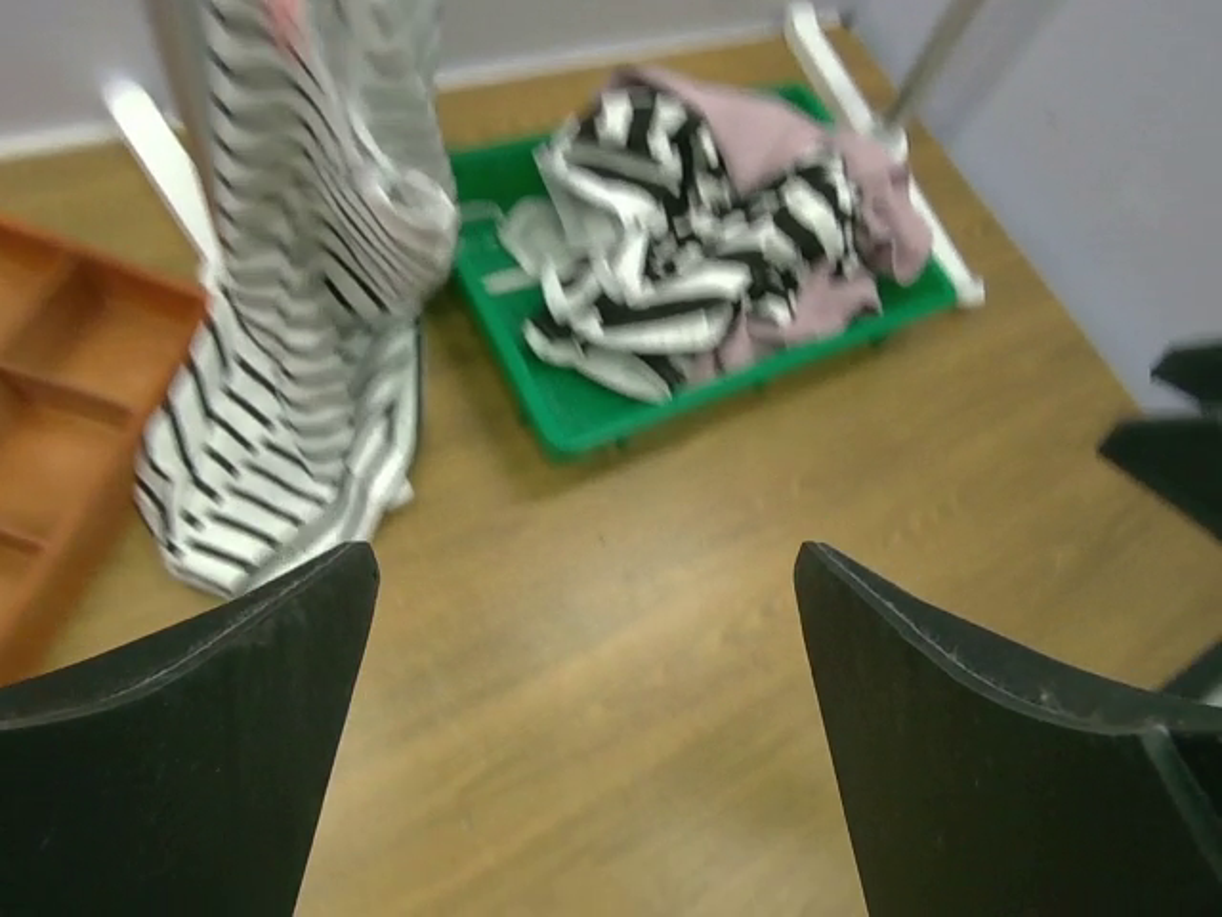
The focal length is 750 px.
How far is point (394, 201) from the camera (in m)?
0.295
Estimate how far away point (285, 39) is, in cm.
25.1
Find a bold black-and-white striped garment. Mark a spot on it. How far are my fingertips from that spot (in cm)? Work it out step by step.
Where the fingertips would meet: pixel (583, 562), depth ≈ 14.9 cm
Bold black-and-white striped garment: pixel (707, 256), depth ≈ 51.7 cm
Ahead = object depth - fingertip depth = 51.7 - 14.9 = 36.8 cm
Right of the fingertips ≈ 7.0 cm
Down from the fingertips ≈ -16.5 cm
Total distance = √(ahead² + right² + down²) = √(36.8² + 7.0² + (-16.5)²) = 40.9 cm
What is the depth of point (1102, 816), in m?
0.057
